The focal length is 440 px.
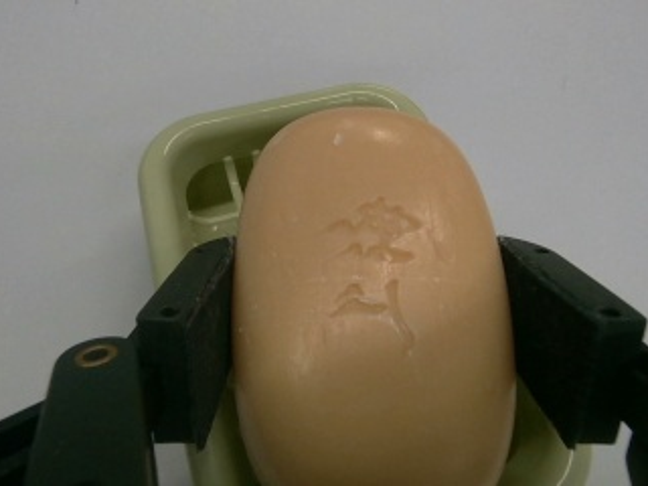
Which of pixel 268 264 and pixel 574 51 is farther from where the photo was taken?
pixel 574 51

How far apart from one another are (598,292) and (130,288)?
0.121 m

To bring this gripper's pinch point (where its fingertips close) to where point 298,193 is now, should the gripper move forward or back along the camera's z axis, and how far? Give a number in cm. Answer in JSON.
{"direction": "back", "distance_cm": 2.9}

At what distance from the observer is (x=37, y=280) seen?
133 millimetres

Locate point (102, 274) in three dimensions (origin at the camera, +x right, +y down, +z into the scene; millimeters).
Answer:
(-69, 10, 135)

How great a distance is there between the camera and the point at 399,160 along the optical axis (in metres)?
0.086

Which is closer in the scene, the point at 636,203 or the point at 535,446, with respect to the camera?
the point at 535,446

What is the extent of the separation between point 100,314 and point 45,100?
92 millimetres

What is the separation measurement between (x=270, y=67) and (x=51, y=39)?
9.1 cm

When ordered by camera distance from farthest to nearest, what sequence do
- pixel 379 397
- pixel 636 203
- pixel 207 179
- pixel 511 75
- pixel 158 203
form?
pixel 511 75, pixel 636 203, pixel 207 179, pixel 158 203, pixel 379 397

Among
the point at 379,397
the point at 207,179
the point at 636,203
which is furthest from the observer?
the point at 636,203

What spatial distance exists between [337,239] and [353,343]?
0.019m

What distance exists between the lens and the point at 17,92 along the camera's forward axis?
0.165 metres

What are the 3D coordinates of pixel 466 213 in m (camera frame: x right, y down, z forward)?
(0.028, -0.006, 0.086)

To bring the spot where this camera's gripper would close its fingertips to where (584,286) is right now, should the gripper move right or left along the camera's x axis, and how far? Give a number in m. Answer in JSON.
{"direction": "right", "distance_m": 0.036}

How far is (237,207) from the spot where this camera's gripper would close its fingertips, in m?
0.046

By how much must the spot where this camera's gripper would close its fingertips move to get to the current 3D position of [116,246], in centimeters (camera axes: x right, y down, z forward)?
(-7.5, -0.7, 2.6)

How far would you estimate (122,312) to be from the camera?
0.427ft

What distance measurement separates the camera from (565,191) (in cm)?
16.0

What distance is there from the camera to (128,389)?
0.058 m

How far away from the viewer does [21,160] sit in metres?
0.152

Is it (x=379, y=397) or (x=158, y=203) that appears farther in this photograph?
(x=158, y=203)

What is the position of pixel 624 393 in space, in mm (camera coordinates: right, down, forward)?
(46, 23, 68)

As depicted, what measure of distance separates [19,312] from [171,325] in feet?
0.305

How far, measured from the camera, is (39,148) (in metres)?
0.154

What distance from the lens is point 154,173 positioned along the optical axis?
0.119m

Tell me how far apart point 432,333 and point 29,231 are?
0.133 m
